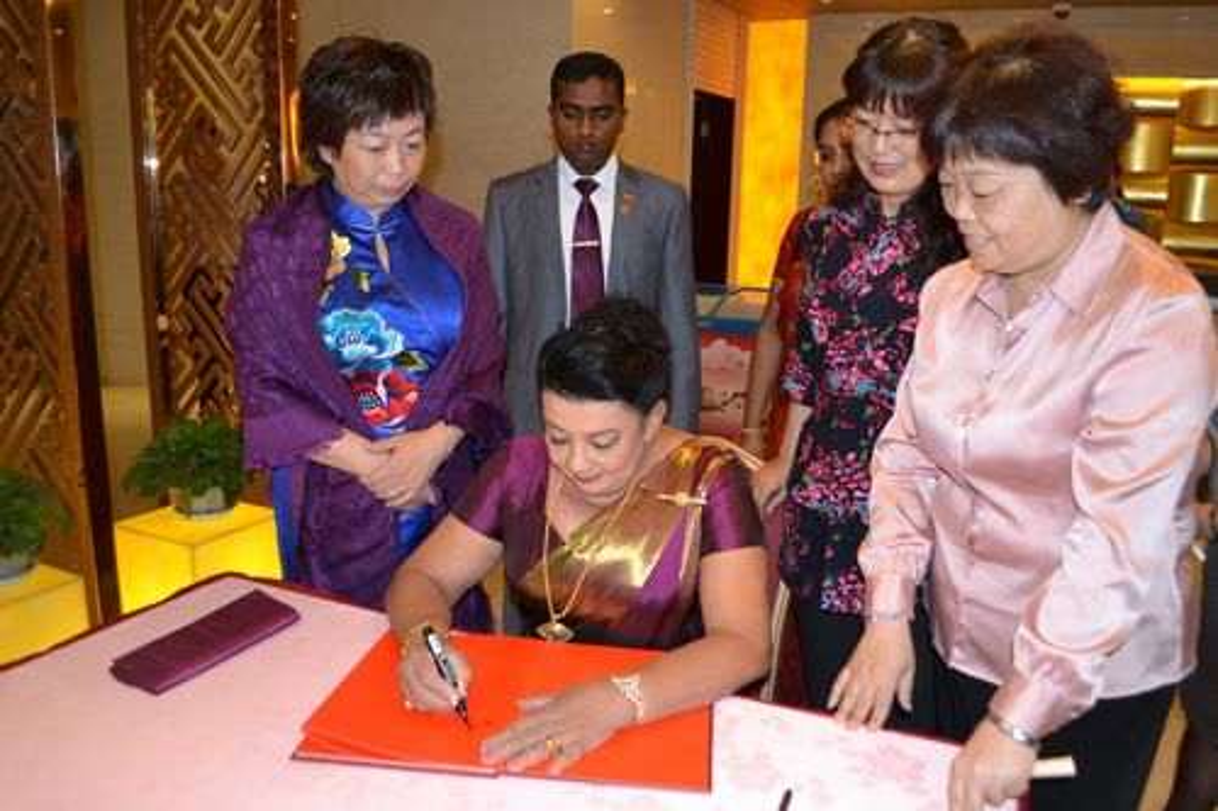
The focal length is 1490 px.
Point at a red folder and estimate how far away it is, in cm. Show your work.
Position in the image: (495, 707)
Edge pixels: (320, 707), (710, 726)
Size in the image = sqrt((710 - 320)^2 + (726 - 707)^2) = 390 px
Real size: about 42.9 cm
Distance = focal length * real size / size in the image = 1490 * 42.9 / 390 = 163.9 cm
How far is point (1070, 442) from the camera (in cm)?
160.4
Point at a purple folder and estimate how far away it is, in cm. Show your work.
Position in the image: (203, 641)
Edge pixels: (120, 680), (288, 605)
Size in the image = sqrt((288 - 120)^2 + (680 - 605)^2) = 184 px
Real size: about 22.2 cm
Distance = focal length * real size / size in the image = 1490 * 22.2 / 184 = 179.8 cm
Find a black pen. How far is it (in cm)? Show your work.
Position in the image: (447, 670)
Edge pixels: (425, 627), (471, 729)
Size in the image = sqrt((471 - 425)^2 + (729 - 627)^2) = 112 px
Real size: about 12.6 cm
Distance = focal length * real size / size in the image = 1490 * 12.6 / 112 = 167.6 cm
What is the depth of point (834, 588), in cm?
208.3
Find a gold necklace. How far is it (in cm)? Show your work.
Position in the image: (556, 617)
Edge pixels: (546, 639), (637, 473)
Size in the image = sqrt((637 - 546)^2 + (639 - 473)^2) = 189 px
Real size: about 24.1 cm
Distance = focal length * real size / size in the image = 1490 * 24.1 / 189 = 190.0 cm
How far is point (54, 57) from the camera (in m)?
2.770
